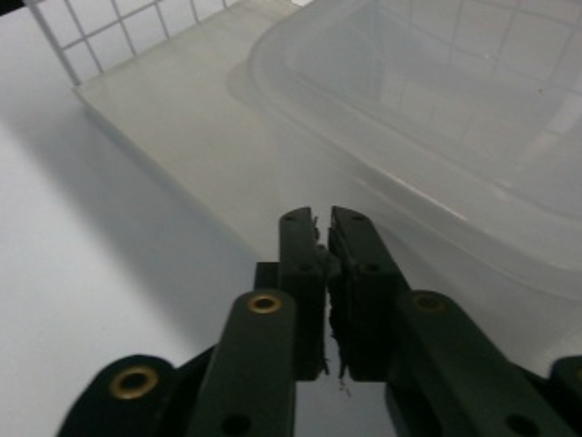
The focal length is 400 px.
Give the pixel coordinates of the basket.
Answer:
(104, 37)

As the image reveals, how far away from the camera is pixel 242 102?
0.211 m

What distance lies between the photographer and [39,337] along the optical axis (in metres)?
0.159

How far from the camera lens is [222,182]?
17.9 centimetres

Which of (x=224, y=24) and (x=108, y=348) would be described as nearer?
(x=108, y=348)

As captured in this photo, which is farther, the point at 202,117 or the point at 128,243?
the point at 202,117

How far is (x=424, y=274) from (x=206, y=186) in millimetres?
101

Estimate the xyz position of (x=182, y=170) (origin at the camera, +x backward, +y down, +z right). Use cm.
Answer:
(-18.6, -2.3, -5.1)

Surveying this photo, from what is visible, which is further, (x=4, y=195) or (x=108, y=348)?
(x=4, y=195)

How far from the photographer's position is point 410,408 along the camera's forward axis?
0.219 ft

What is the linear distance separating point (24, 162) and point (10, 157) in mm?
12

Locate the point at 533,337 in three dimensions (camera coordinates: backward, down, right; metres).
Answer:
(-0.133, 0.040, 0.082)

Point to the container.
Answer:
(493, 164)

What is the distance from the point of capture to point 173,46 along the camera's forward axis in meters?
0.251

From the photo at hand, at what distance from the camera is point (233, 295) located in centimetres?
16.3

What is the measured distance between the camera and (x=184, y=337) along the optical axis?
6.07 inches

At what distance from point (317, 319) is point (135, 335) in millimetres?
105

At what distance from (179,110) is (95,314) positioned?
0.366ft

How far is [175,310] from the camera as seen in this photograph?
161mm
